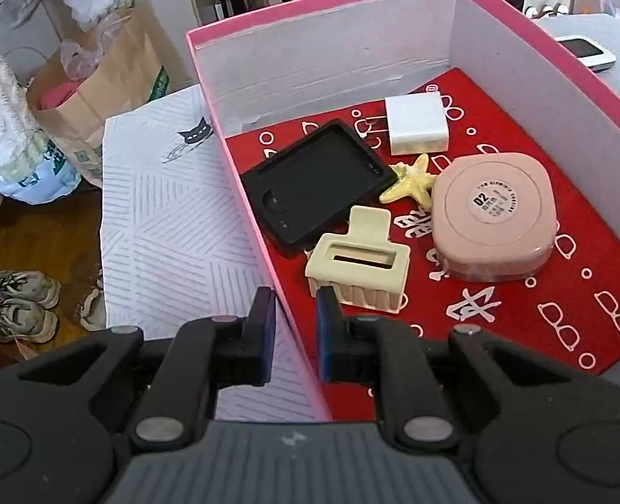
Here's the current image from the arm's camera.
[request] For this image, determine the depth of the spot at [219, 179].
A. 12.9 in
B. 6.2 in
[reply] A. 12.9 in
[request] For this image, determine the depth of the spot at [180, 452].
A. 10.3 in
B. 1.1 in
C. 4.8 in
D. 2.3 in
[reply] D. 2.3 in
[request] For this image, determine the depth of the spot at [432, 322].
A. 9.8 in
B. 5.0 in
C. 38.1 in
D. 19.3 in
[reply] A. 9.8 in
